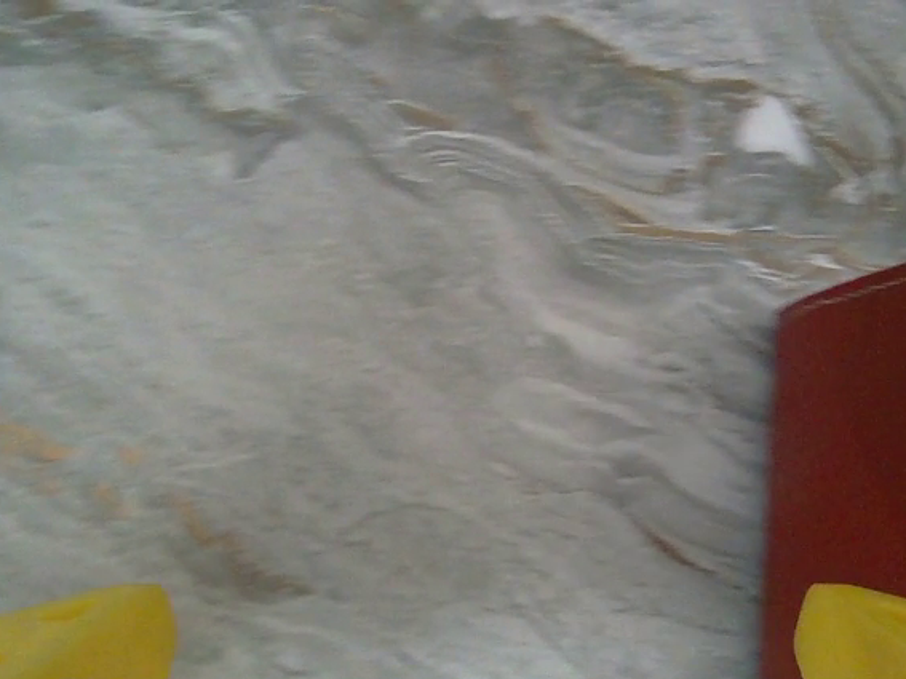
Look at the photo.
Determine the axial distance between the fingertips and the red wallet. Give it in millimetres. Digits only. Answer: 30
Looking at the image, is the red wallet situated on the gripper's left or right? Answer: right
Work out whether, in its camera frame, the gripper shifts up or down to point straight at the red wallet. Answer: up
